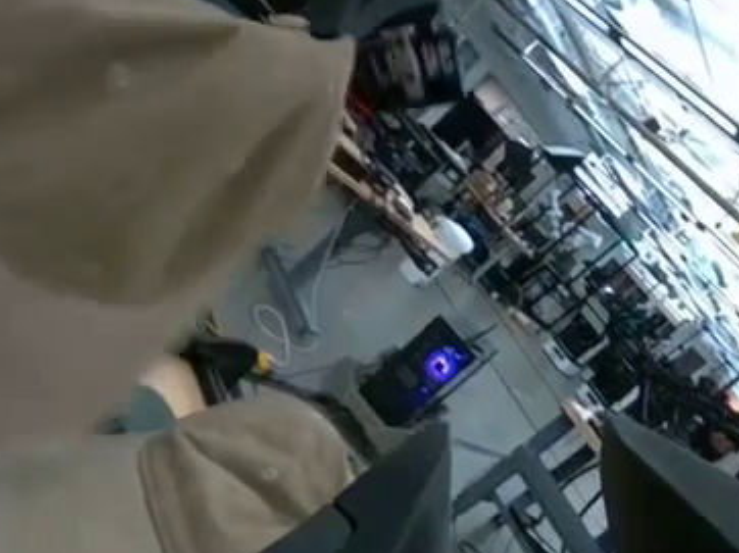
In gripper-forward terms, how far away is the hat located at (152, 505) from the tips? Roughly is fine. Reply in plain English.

Only counting the approach direction, the hat located at (152, 505) is forward of the fingertip plane by 18 cm.

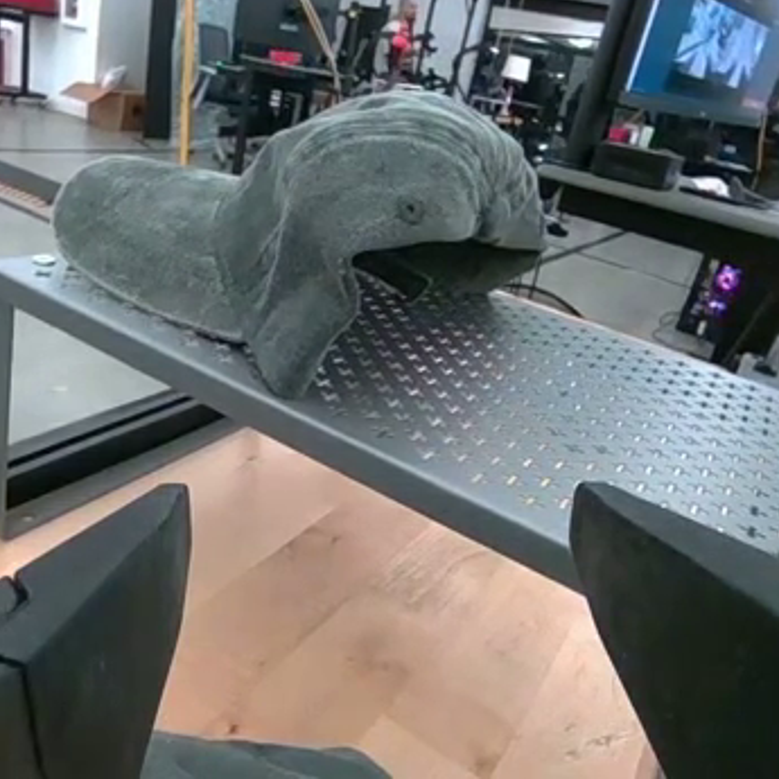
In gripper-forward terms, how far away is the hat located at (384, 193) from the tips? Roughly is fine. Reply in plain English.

Only counting the approach direction, the hat located at (384, 193) is forward of the fingertip plane by 17 cm.

